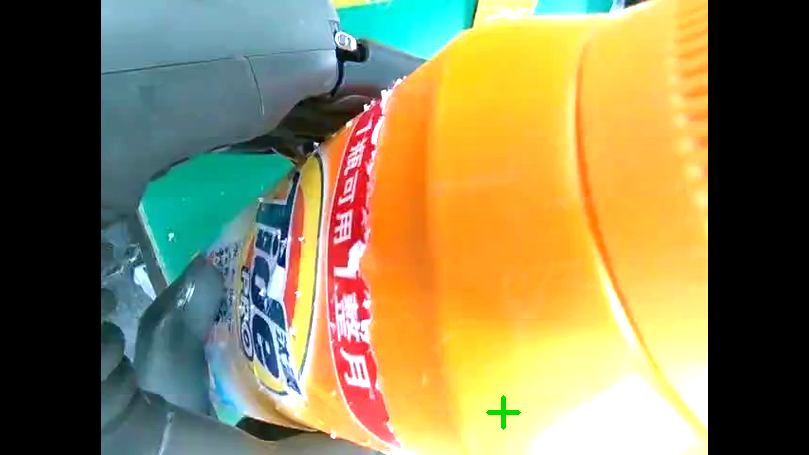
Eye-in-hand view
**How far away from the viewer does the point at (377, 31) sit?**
31.9 cm

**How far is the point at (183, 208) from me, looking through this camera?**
25.2 cm

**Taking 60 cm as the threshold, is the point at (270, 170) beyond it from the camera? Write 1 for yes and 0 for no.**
0

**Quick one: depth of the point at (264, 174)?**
28.7 cm

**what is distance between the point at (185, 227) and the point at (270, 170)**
6.8 cm

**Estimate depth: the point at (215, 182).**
26.1 cm

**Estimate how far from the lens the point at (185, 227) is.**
25.7 cm

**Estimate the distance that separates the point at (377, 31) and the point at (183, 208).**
19.4 cm

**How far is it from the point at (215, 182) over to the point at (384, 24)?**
17.8 cm

